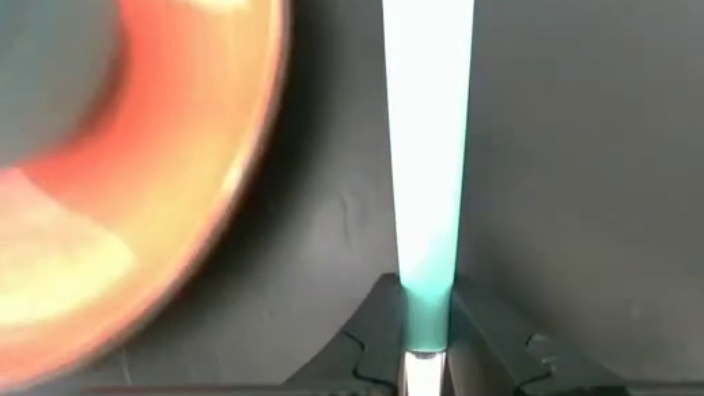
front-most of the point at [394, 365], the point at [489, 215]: The point at [394, 365].
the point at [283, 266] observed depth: 7 in.
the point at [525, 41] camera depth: 6 in.
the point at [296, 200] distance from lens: 7 in.
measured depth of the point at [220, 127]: 7 in.
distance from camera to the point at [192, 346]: 7 in.
